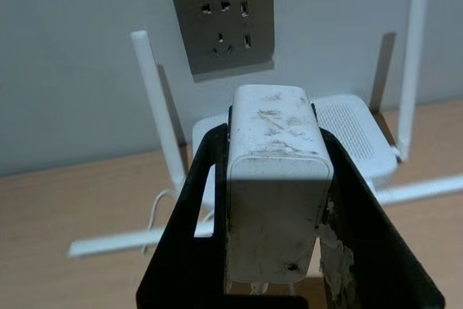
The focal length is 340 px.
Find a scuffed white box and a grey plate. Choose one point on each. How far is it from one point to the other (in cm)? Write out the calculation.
Scuffed white box: pixel (276, 182), depth: about 10.4 cm
Grey plate: pixel (222, 22), depth: about 30.0 cm
Offset across the image: about 12.8 cm
Depth offset = 30.0 - 10.4 = 19.6 cm
Straight-line distance = sqrt(offset across the image^2 + depth offset^2) = sqrt(12.8^2 + 19.6^2) = 23.4 cm
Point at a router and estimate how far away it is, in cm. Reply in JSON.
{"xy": [358, 132], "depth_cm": 36.4}
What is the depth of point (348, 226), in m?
0.092
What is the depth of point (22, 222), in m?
0.391
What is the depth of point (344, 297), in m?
0.088
